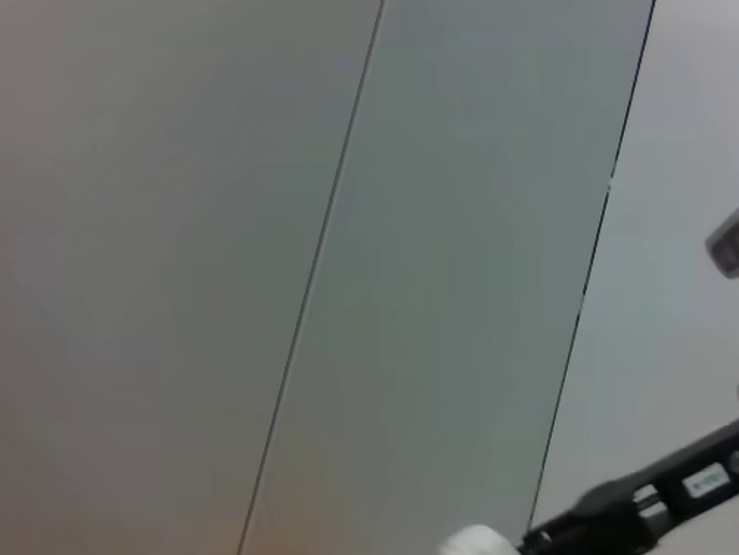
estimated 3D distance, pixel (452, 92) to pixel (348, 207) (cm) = 14
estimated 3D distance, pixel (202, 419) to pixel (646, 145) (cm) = 58
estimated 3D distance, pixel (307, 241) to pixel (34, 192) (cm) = 19
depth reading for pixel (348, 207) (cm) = 57
